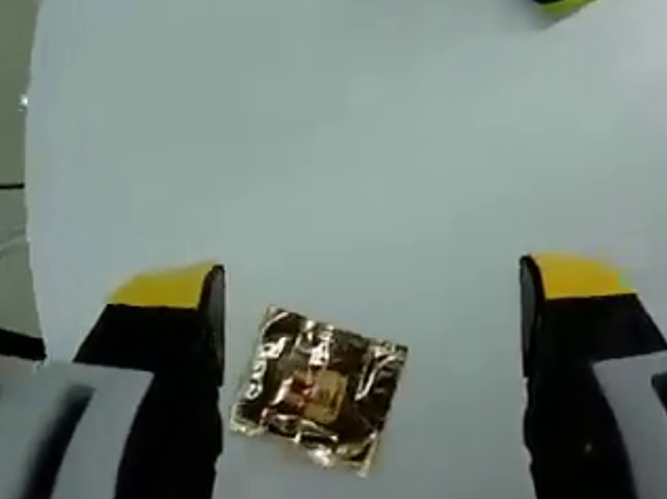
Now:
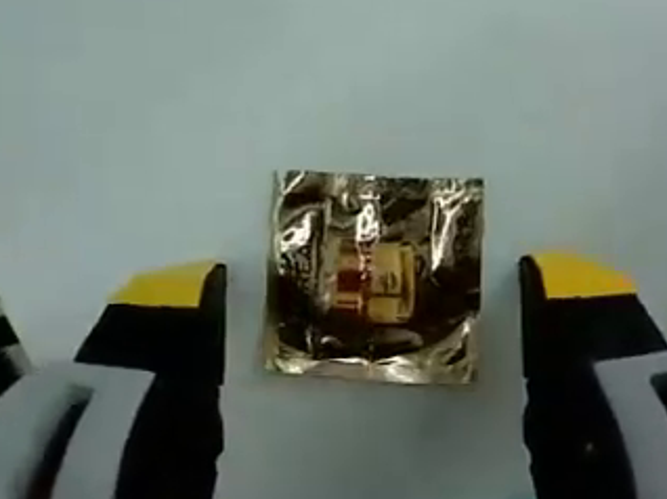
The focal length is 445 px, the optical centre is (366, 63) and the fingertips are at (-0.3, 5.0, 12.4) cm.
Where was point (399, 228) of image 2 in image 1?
[341, 363]
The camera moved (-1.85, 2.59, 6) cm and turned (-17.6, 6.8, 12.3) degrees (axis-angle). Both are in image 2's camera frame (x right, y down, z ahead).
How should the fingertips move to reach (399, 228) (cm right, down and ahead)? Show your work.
In image 1: (341, 363)
Lens distortion: too large to triangulate
Depth ≈ 12.4 cm
Right of the camera ≈ 1.0 cm
Down from the camera ≈ 4.8 cm
From the fingertips = (right, down, depth) − fingertips = (1.0, 4.8, 12.4) − (-0.3, 5.0, 12.4) = (1.3, -0.2, 0.0) cm
Between the fingers? yes
